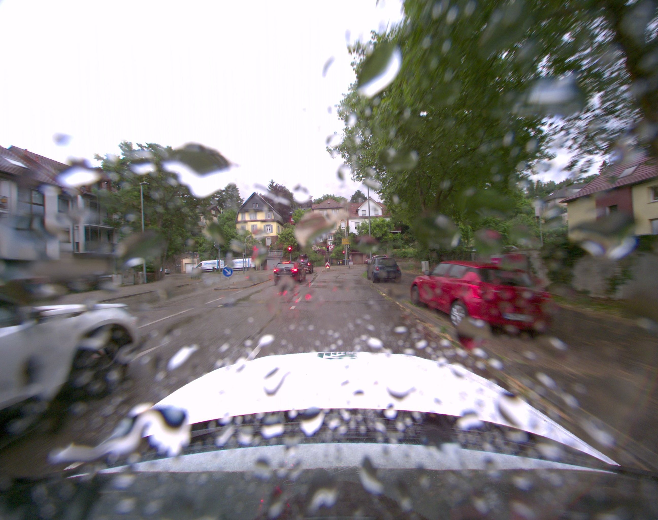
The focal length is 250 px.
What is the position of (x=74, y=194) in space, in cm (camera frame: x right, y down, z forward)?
(-2429, -590, 2307)

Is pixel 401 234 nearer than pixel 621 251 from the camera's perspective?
No

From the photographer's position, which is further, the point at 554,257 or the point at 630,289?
the point at 554,257

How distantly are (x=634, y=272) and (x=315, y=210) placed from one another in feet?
181

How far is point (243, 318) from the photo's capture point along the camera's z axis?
13774 millimetres

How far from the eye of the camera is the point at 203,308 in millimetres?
13231

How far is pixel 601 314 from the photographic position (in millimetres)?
6588

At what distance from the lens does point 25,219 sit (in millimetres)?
19090

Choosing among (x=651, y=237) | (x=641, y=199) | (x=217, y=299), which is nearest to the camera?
(x=651, y=237)

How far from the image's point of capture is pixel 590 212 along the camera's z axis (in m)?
28.1

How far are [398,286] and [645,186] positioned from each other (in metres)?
29.1

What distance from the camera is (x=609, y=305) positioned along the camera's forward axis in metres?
7.20

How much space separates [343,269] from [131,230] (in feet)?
74.3

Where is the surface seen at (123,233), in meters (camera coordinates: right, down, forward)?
(-20.15, -2.32, 23.59)

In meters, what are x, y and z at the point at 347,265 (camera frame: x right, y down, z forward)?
(2.14, 1.13, 37.70)

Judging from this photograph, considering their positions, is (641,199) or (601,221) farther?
(601,221)

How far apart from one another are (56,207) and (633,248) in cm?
3608

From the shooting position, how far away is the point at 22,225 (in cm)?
1914

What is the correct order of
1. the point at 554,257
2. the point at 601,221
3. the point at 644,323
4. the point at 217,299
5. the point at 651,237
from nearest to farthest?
the point at 644,323 → the point at 651,237 → the point at 554,257 → the point at 217,299 → the point at 601,221

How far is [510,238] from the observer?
25970 mm

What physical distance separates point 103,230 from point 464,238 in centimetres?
6040

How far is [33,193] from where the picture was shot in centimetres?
1986

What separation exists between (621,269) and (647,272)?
2.16 ft
